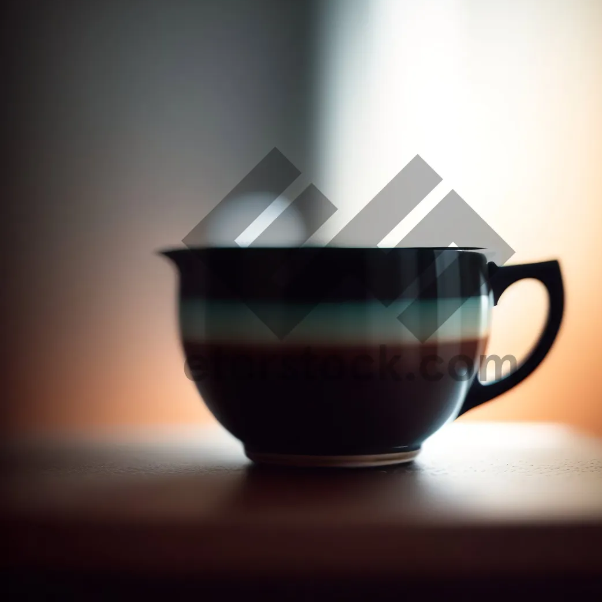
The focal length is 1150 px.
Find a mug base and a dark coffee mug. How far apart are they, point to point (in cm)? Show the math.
Mug base: at (331, 459), depth ≈ 37.4 cm
Dark coffee mug: at (345, 343), depth ≈ 35.9 cm
Difference across the image ≈ 3.9 cm
Depth difference = 37.4 - 35.9 = 1.5 cm
Distance = sqrt(difference across the image^2 + depth difference^2) = sqrt(3.9^2 + 1.5^2) = 4.2 cm
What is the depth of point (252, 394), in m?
0.36
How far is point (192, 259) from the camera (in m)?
0.38
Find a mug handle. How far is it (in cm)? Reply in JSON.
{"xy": [546, 335], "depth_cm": 39.8}
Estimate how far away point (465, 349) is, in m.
0.37
